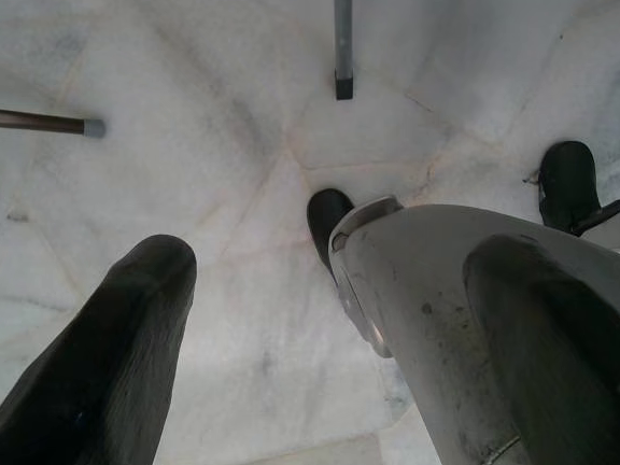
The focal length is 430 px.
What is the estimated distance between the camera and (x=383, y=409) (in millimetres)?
643

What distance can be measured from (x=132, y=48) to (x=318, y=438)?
617mm

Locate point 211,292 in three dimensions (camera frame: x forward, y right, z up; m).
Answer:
(0.614, -0.142, -0.088)

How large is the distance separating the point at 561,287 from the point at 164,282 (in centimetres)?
7.0

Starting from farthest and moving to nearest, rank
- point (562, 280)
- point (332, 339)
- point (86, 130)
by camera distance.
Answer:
point (332, 339), point (86, 130), point (562, 280)

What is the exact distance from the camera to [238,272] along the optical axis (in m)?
0.610

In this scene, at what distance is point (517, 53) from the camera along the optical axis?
1.867 ft

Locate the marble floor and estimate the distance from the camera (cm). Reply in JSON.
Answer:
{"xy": [223, 143], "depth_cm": 58.1}

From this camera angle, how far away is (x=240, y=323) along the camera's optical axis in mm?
622

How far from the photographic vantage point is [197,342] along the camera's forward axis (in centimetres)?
62.7

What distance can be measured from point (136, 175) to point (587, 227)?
1.956 ft

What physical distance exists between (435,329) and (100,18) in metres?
0.614

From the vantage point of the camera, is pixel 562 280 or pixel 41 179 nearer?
pixel 562 280

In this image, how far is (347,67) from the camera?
539 millimetres

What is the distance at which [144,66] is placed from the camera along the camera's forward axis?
0.565 metres

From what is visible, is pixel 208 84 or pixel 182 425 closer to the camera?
pixel 208 84

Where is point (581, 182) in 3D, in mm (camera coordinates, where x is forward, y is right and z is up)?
(572, 359, 66)

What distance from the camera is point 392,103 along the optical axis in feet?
1.890
